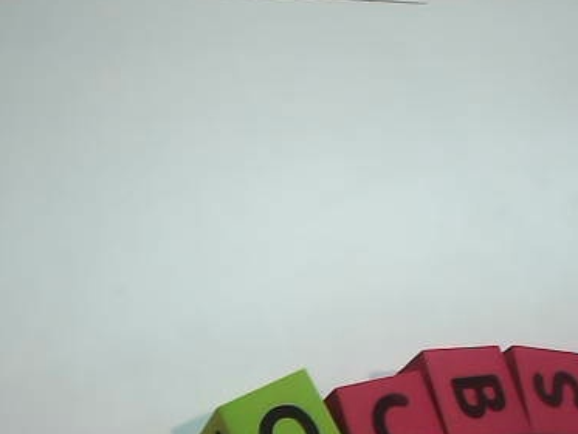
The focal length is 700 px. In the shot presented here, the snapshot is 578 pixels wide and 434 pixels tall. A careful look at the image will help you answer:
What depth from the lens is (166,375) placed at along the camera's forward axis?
381 millimetres

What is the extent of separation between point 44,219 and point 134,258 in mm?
55

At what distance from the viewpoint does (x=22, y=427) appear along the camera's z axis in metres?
0.35

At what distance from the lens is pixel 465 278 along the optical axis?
1.585 feet

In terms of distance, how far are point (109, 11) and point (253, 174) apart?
0.17 metres

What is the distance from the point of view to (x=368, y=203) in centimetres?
49.3

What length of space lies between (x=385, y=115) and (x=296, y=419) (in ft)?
0.94

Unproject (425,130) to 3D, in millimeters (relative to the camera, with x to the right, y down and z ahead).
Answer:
(109, -69, 556)

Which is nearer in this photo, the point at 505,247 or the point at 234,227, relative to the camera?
the point at 234,227

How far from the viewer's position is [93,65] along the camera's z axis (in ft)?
1.59

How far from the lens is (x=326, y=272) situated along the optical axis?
1.476 feet

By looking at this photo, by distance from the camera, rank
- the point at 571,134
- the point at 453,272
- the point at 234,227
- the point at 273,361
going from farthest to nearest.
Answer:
1. the point at 571,134
2. the point at 453,272
3. the point at 234,227
4. the point at 273,361

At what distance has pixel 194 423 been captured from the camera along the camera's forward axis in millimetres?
371

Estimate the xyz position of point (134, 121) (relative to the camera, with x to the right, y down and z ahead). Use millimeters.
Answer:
(-103, -64, 470)

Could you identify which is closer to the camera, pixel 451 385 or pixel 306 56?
pixel 451 385

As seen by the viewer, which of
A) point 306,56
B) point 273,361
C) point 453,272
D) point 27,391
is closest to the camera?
point 27,391

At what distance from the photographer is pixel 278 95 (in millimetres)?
526

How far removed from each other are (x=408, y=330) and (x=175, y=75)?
24.2cm

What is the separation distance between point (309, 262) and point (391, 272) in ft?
0.19

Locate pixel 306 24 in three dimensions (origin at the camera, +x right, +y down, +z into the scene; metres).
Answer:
(0.014, -0.162, 0.585)

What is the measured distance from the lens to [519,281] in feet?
1.63

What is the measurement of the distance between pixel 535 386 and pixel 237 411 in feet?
0.56

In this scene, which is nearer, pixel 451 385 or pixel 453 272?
pixel 451 385
